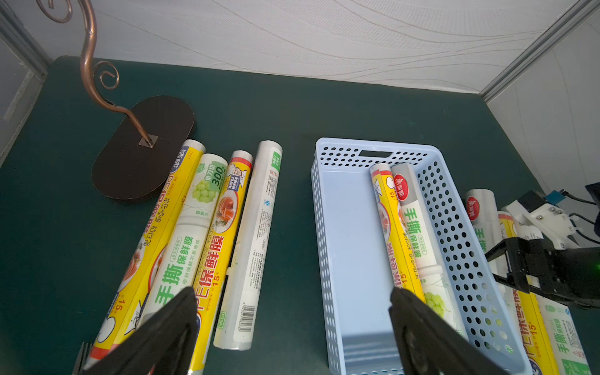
Could you estimate how far pixel (540, 338) is from the camera? No need to be exact. Tell me briefly.
332 millimeters or so.
What's the front-to-back distance from pixel (381, 341) to pixel (546, 36), relative to the camera? No need to be exact. Tell me briefly.
Looks like 222 millimeters.
How far does pixel (487, 181) lie from the point of view of this shot? No need to be exact. Answer in a sentence.
It's roughly 516 millimeters from the lens.
does pixel (109, 172) sit closer to the lens than pixel (513, 112) does
(Y/N)
Y
In this picture, how far from the camera is pixel (378, 287)? No need to be exact. Tell me briefly.
Somewhere near 358 millimeters.
